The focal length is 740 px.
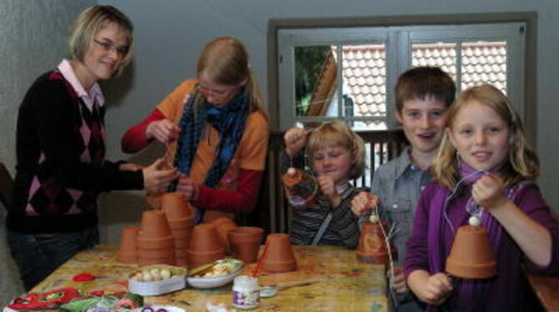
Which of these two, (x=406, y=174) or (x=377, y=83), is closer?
(x=406, y=174)

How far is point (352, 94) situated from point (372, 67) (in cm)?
20

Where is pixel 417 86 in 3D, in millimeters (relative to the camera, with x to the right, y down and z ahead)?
(449, -227, 2393)

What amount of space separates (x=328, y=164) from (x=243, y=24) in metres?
2.01

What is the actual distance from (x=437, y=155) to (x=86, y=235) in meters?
1.21

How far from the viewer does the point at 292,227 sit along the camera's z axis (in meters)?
2.63

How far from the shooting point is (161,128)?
8.57 ft

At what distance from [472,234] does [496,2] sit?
290cm

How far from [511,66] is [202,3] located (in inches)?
73.8

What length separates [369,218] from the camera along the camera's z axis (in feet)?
7.63

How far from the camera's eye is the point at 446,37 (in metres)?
4.39

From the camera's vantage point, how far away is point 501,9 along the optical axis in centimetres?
424

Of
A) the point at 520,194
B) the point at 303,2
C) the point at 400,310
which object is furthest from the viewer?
the point at 303,2

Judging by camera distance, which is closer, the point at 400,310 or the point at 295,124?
the point at 400,310

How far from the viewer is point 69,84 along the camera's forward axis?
238 centimetres

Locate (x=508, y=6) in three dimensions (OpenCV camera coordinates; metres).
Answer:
(1.32, -0.86, 4.23)

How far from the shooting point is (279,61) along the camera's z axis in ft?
14.5

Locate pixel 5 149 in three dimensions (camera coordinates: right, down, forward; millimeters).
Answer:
(-1090, -25, 2924)

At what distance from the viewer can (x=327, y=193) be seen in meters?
2.42

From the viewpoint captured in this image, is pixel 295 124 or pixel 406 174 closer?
pixel 406 174

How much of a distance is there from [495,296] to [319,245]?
0.75 metres

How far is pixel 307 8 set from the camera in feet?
14.1

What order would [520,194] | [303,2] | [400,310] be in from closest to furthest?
[520,194] < [400,310] < [303,2]
